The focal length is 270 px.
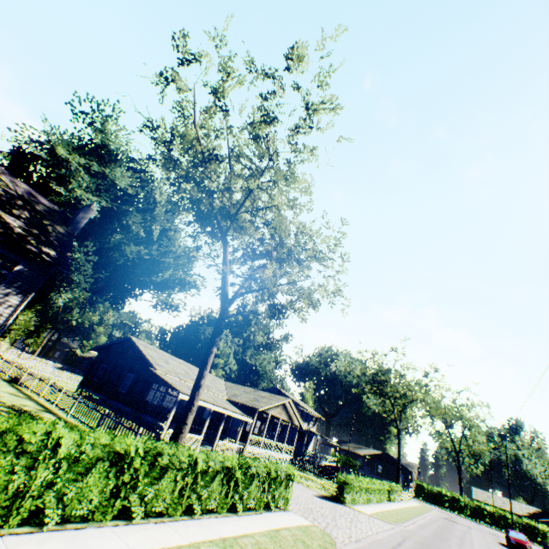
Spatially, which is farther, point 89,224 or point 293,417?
point 89,224

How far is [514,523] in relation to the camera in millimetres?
48281

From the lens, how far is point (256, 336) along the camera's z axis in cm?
7025

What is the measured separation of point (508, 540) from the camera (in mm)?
29688

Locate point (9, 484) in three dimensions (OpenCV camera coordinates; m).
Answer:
(-5.15, 4.08, 5.34)

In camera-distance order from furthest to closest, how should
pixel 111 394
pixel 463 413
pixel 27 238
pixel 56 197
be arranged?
pixel 463 413 > pixel 56 197 > pixel 111 394 > pixel 27 238

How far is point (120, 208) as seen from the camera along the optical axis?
144ft

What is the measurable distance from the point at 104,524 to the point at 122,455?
1422 millimetres

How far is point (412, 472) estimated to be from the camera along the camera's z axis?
221 feet

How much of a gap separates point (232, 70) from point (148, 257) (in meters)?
39.8

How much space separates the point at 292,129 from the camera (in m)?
13.5

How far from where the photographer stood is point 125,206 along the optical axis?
43.0m

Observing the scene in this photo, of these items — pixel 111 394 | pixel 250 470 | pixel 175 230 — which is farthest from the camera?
pixel 175 230

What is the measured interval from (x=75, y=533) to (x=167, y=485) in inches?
102

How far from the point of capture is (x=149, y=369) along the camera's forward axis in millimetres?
23469

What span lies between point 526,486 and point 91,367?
369 ft

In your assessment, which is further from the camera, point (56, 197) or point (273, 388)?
point (273, 388)

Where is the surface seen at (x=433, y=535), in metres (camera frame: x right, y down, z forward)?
(12.20, 20.03, 21.05)

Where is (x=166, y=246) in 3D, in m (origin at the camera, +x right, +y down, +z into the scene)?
(-19.94, -5.16, 50.84)

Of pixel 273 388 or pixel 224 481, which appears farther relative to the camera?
pixel 273 388

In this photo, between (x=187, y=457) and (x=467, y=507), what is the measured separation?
70134 mm

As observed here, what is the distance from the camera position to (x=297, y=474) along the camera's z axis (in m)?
27.9

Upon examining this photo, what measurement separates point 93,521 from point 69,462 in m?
1.66
